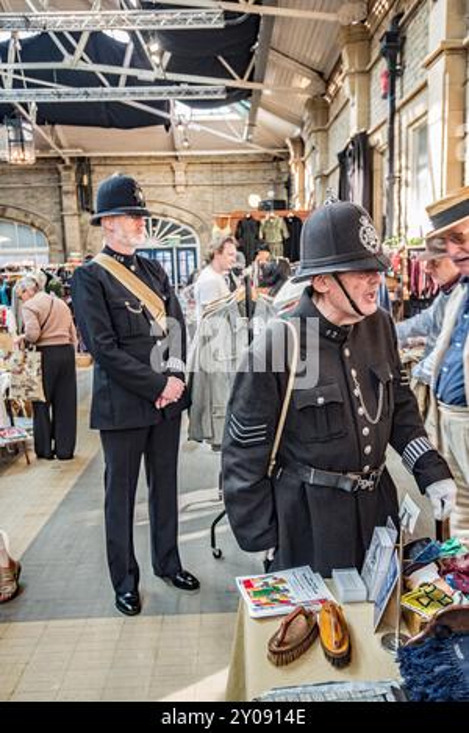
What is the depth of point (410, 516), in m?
1.308
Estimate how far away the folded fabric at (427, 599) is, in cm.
123.1
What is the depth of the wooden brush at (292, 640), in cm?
117.6
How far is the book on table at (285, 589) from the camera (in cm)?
135.9
